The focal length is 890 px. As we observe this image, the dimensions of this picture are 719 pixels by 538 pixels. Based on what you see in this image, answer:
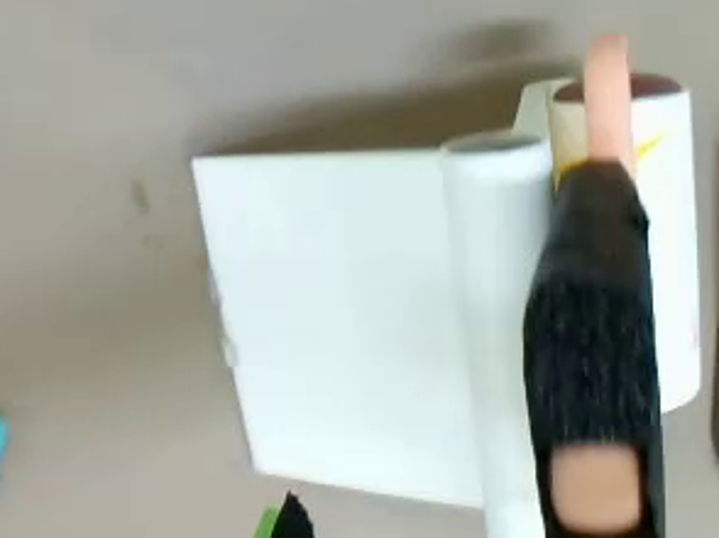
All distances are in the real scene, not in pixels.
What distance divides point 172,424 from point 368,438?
0.211 feet

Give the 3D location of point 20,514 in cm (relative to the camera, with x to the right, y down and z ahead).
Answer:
(-10.9, 7.7, 26.2)

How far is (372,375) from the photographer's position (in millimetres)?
245

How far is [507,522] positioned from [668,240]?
0.328ft

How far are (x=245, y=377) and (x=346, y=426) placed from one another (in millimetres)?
36

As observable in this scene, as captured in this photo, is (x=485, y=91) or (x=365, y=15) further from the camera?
(x=485, y=91)

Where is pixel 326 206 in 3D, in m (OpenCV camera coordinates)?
(-0.009, -0.016, 0.236)

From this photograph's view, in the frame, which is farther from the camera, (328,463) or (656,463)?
(328,463)

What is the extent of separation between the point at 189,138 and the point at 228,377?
0.08 meters

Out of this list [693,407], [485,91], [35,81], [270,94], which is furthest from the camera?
[693,407]

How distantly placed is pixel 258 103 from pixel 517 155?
10.0 cm

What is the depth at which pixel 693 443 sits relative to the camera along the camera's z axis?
36.3cm

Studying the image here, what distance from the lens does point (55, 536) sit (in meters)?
0.27

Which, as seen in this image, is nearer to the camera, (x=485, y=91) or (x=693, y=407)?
(x=485, y=91)

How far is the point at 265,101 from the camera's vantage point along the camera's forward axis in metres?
0.26

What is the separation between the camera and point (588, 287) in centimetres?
13.2

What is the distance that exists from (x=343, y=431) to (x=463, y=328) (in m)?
0.06

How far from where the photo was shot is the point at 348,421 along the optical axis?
256 millimetres

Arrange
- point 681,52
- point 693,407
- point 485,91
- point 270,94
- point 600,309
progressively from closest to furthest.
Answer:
point 600,309
point 270,94
point 485,91
point 681,52
point 693,407

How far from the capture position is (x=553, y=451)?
5.52 inches

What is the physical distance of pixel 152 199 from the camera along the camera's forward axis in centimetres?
25.6

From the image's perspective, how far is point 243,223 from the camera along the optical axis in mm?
253

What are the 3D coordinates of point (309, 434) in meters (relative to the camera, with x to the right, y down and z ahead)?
(-0.016, 0.050, 0.266)
